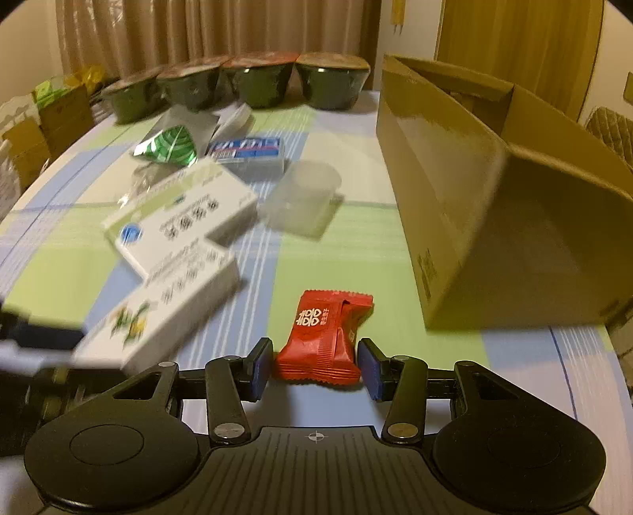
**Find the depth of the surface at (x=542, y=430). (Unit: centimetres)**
around 4.6 centimetres

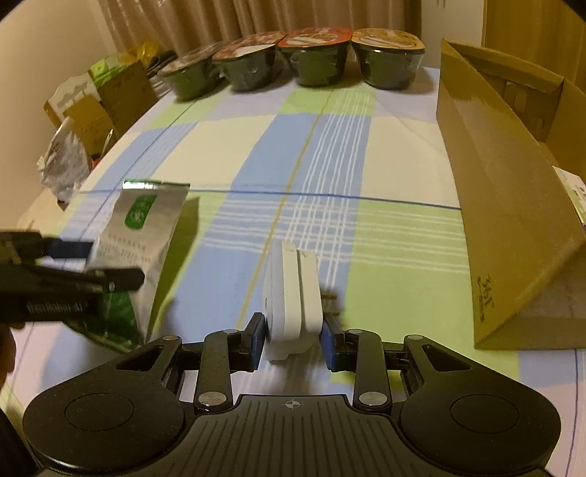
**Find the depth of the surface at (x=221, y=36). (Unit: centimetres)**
around 110.6 centimetres

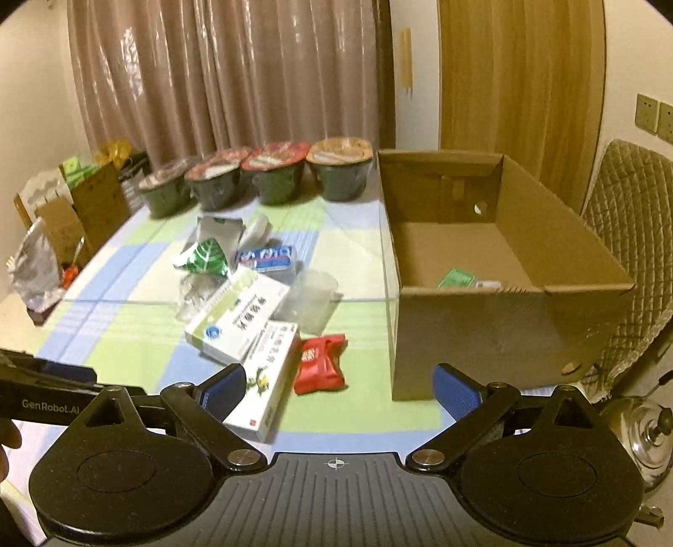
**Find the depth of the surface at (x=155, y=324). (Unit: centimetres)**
around 37.9 centimetres

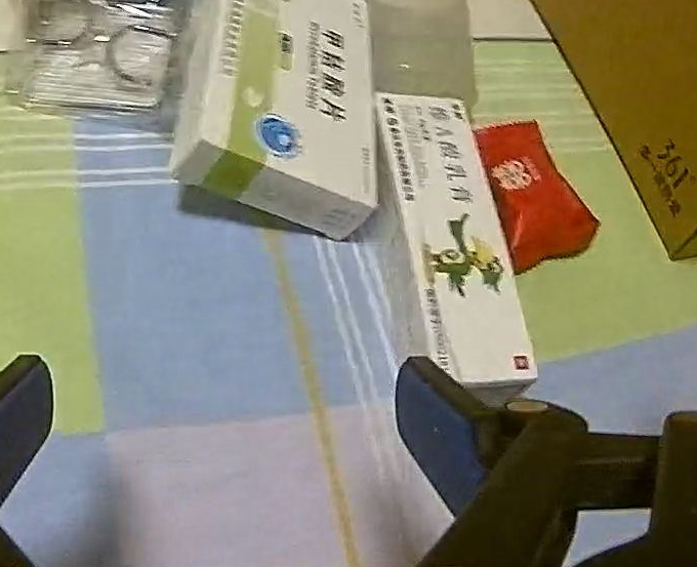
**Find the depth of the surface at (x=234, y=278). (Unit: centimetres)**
around 27.4 centimetres

